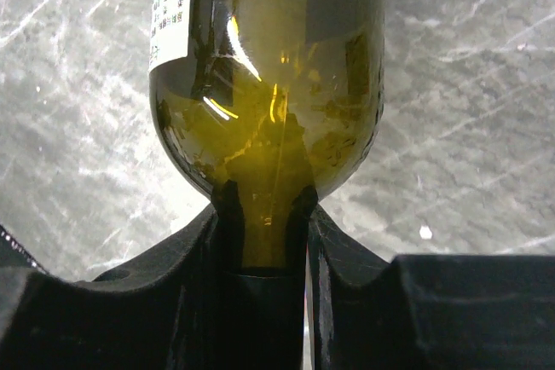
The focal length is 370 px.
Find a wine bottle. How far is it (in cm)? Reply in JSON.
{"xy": [265, 58], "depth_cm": 9.8}
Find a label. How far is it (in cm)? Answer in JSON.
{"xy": [177, 29], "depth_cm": 10.2}
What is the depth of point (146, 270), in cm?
7.9
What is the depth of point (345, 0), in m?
0.10
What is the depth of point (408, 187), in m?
0.21
